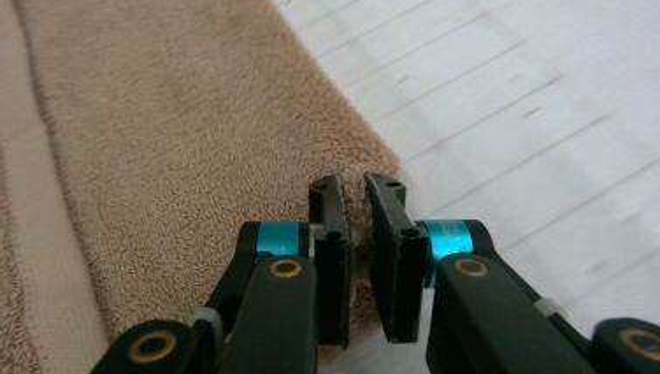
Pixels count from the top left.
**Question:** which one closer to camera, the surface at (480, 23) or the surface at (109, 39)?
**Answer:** the surface at (480, 23)

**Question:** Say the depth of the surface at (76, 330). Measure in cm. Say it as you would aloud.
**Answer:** nine centimetres

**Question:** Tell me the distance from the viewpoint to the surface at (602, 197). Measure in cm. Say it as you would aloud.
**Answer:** eleven centimetres

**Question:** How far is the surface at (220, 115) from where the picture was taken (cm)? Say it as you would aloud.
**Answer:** fourteen centimetres

